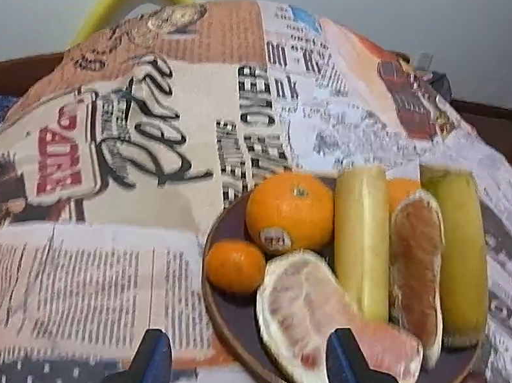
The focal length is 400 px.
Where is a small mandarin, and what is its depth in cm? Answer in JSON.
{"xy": [234, 265], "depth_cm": 21.7}
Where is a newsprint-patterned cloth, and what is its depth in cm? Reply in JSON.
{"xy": [24, 275], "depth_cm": 22.0}
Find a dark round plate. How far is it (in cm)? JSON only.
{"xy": [234, 333], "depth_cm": 21.0}
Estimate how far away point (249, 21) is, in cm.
56.0
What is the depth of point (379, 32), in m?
1.50
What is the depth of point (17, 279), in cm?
21.9
